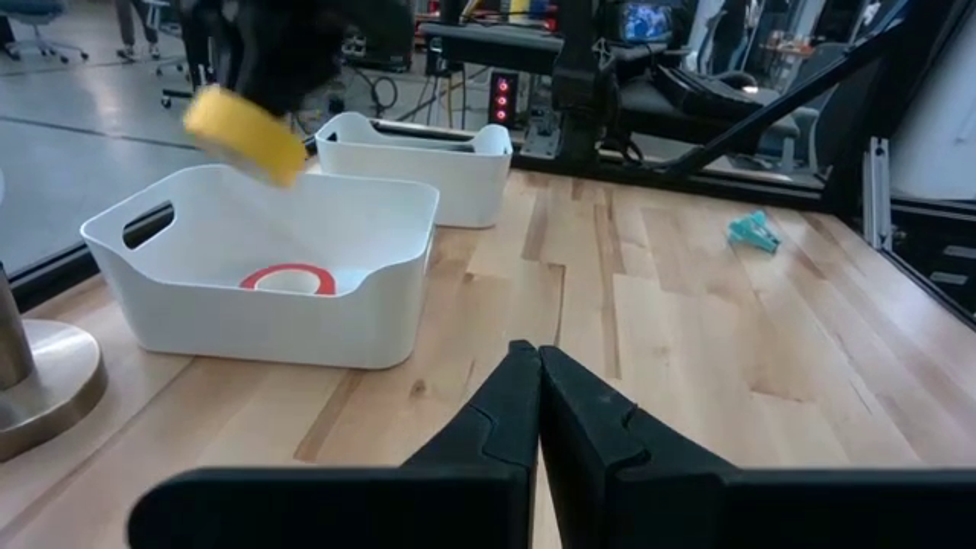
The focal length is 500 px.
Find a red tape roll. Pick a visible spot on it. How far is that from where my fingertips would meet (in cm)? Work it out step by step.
Where the fingertips would meet: at (538, 365), depth ~ 11.0 cm
Red tape roll: at (285, 276), depth ~ 36.7 cm
Forward = object depth - fingertip depth = 36.7 - 11.0 = 25.7 cm
Right of the fingertips ~ -16.4 cm
Down from the fingertips ~ -2.1 cm
Total distance = sqrt(forward**2 + right**2 + down**2) = sqrt(25.7**2 + (-16.4)**2 + (-2.1)**2) = 30.6 cm
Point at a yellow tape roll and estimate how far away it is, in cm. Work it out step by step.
Location: (224, 121)
Opposite edges: (235, 158), (262, 108)
Size in pixels = sqrt((262 - 235)**2 + (158 - 108)**2) = 57 px
Actual size ~ 2.8 cm
Depth = focal length * actual size / size in pixels = 500 * 2.8 / 57 = 24.6 cm
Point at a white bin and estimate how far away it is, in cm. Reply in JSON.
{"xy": [346, 223], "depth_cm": 37.8}
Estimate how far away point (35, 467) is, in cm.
22.9
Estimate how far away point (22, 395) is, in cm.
24.4
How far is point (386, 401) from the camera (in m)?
0.288
